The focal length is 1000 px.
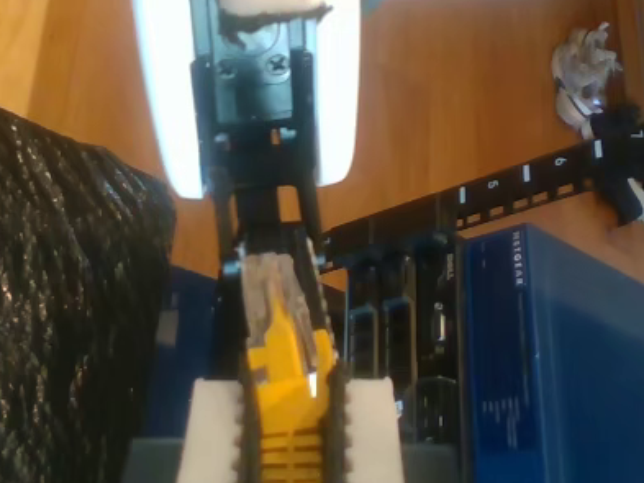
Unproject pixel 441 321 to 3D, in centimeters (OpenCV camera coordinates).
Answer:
(6.7, 4.5, 56.3)

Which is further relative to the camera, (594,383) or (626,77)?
(626,77)

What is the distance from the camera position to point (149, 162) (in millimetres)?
1858

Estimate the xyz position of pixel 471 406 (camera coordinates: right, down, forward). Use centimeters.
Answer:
(7.9, 8.7, 53.8)

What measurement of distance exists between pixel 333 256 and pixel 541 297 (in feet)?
0.49

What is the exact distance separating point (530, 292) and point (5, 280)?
286 mm

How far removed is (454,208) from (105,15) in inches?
55.44

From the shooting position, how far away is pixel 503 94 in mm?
2751

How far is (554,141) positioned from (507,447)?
247.7 cm

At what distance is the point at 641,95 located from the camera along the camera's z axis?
3079 mm

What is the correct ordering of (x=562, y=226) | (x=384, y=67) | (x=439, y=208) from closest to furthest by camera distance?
(x=439, y=208)
(x=384, y=67)
(x=562, y=226)

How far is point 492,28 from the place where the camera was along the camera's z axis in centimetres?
279.1

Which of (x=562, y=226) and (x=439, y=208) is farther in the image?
(x=562, y=226)

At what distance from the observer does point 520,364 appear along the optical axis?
1.735ft

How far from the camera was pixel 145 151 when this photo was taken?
185.6 cm

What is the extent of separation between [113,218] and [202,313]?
5.29 inches

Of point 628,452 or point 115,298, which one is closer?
point 628,452

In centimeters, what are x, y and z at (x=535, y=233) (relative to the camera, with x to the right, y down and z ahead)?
(11.8, -0.5, 55.7)

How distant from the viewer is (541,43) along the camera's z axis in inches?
117.52

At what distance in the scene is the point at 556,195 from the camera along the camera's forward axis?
21.92 inches

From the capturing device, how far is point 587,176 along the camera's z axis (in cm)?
54.6

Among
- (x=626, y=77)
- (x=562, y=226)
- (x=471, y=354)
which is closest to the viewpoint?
(x=471, y=354)

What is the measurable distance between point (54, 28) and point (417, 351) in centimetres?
138.3
